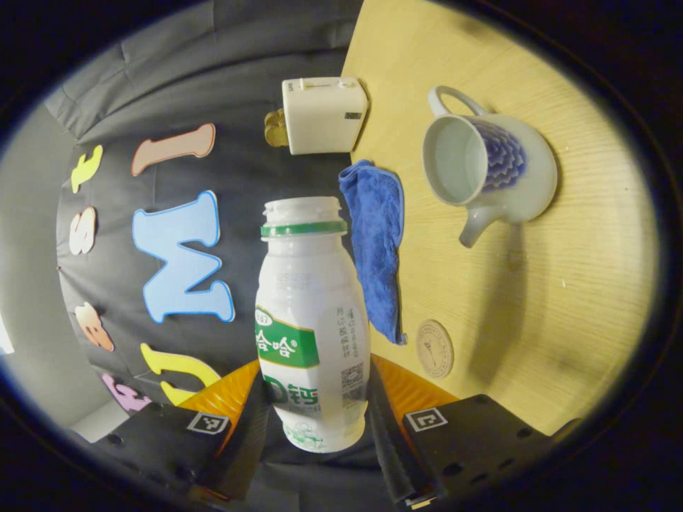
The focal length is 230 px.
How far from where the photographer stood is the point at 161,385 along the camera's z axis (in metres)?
0.51

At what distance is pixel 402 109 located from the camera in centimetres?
29.5

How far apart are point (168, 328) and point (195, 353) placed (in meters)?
0.12

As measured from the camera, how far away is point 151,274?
498mm

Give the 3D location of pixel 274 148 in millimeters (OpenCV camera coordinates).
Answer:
(-174, -343, 548)

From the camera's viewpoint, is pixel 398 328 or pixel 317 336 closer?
pixel 317 336

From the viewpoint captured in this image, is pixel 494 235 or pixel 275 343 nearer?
pixel 275 343

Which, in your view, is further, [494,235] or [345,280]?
[494,235]

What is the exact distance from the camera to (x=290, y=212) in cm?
9.1

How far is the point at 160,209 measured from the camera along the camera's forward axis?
500 millimetres

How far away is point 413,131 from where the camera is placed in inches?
11.14

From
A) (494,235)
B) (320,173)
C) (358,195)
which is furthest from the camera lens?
(320,173)

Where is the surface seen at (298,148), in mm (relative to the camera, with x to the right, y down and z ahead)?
(-96, -296, 490)

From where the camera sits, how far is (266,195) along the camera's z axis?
549 mm

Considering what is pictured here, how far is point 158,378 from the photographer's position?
1.660ft

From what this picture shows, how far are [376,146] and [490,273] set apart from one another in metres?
0.37

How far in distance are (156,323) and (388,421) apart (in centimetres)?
75.0

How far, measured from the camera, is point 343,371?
0.313ft

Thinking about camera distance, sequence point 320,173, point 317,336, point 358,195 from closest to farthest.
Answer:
point 317,336, point 358,195, point 320,173

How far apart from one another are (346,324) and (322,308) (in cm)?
1.5

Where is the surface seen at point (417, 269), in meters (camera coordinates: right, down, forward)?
(0.122, 0.023, 0.350)

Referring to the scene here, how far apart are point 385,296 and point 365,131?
0.42 meters

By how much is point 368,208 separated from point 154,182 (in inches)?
25.40
